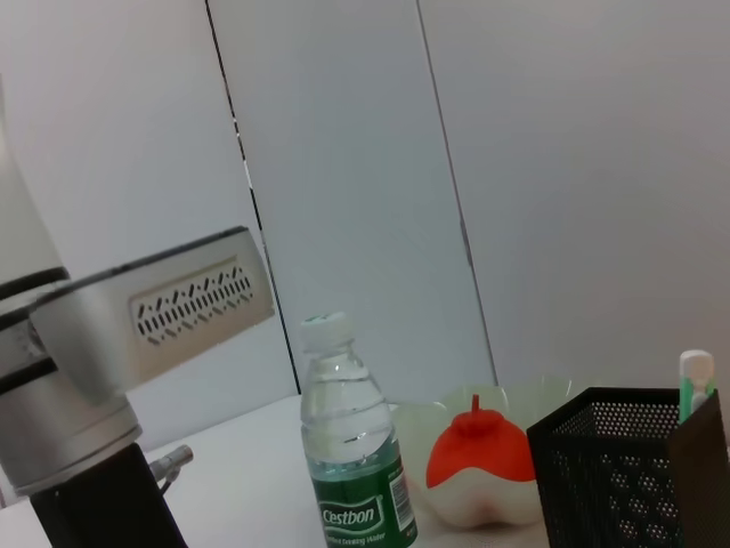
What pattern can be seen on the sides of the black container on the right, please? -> Small perforated holes
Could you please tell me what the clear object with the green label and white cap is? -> It is a plastic bottle of drinking water.
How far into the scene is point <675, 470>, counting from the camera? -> 31.0 cm
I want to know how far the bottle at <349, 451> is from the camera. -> 42.2 cm
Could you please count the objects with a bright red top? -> There is one object with a bright red top.
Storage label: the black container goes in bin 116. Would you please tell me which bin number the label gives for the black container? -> The label gives bin 116 for the black container.
